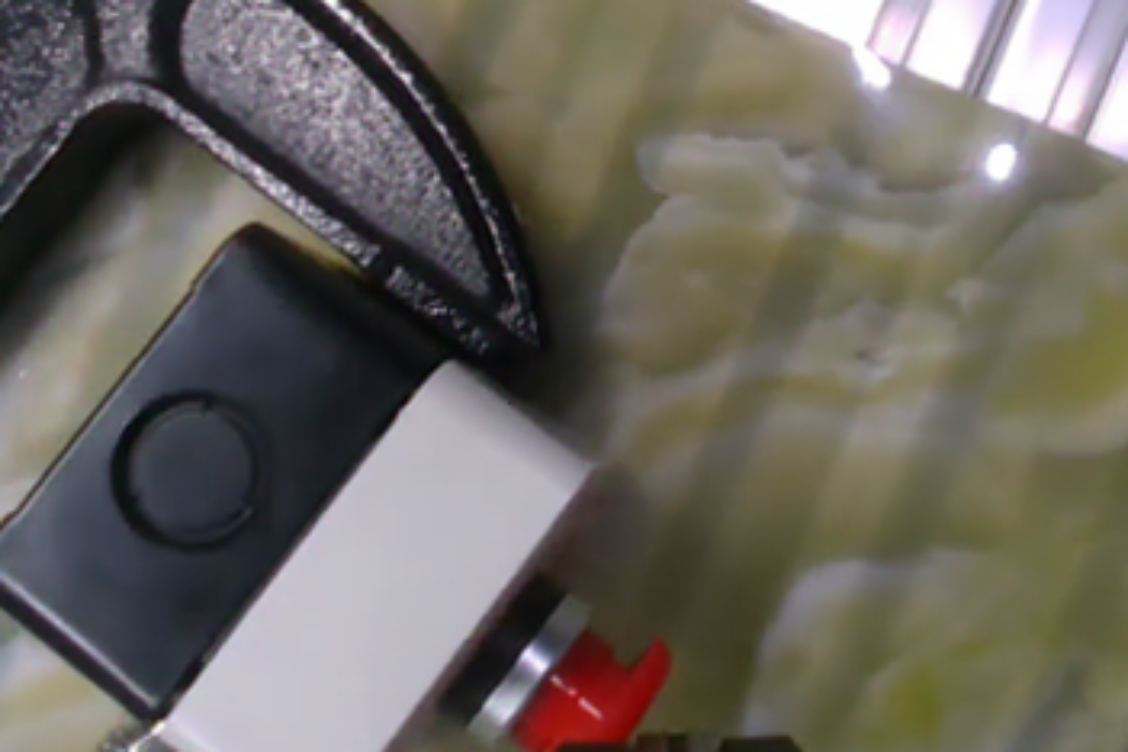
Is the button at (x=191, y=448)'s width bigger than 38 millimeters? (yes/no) No
